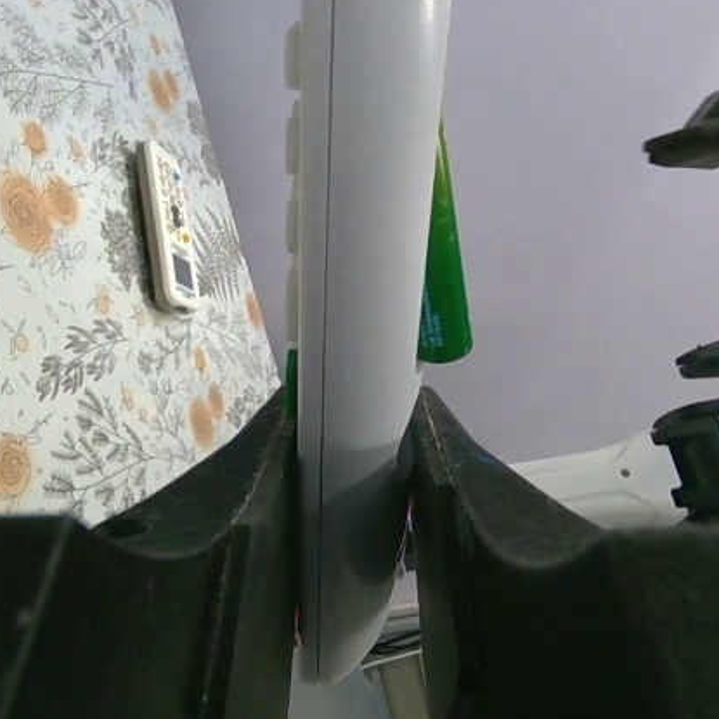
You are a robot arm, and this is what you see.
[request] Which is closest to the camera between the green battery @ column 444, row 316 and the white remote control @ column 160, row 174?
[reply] The green battery.
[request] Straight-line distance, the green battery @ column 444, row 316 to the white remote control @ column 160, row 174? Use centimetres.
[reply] 45.1 centimetres.
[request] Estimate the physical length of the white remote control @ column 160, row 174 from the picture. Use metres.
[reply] 0.133 metres.
